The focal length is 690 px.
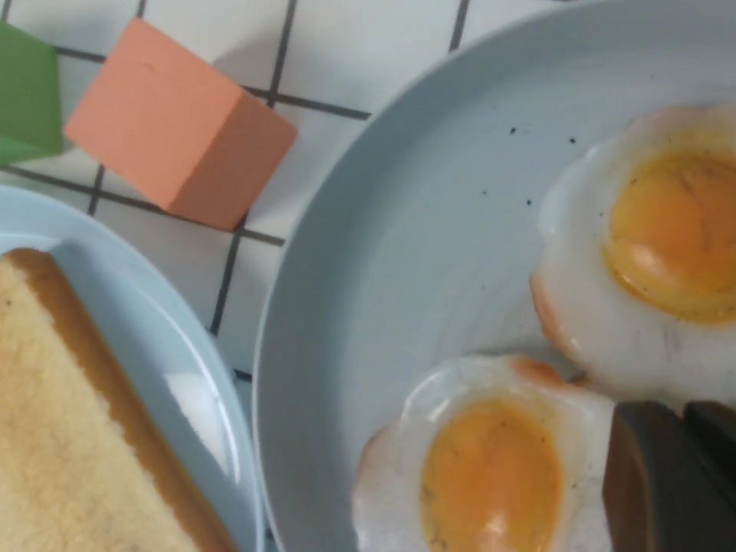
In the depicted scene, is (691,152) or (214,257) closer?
(691,152)

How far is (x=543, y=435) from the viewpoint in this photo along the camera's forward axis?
150mm

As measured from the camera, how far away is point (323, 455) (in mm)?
185

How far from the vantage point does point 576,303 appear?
16.5cm

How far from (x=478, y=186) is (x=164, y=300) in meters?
0.09

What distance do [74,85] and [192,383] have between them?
101 millimetres

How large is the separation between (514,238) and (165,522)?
115mm

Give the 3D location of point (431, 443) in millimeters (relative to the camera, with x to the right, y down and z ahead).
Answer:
(15, 39, 160)

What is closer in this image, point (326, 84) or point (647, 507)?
point (647, 507)

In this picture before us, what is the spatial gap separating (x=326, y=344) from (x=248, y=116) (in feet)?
0.20

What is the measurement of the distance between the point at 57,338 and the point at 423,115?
0.12m

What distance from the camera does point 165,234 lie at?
0.21 metres

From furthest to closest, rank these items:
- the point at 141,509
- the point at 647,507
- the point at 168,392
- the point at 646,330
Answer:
the point at 168,392, the point at 141,509, the point at 646,330, the point at 647,507

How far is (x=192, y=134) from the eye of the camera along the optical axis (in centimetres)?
16.7

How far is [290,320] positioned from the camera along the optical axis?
0.580ft

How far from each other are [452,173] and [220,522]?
4.42 inches

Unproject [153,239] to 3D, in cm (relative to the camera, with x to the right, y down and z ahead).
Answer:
(-6.3, -1.1, 21.0)

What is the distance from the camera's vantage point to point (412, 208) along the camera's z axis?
0.590ft

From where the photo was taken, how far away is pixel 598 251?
16.6 centimetres

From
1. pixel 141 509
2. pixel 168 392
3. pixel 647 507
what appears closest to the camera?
pixel 647 507

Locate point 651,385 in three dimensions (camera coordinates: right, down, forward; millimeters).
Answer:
(65, 25, 157)

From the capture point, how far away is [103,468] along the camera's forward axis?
0.606 feet

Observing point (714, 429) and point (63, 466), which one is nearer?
point (714, 429)
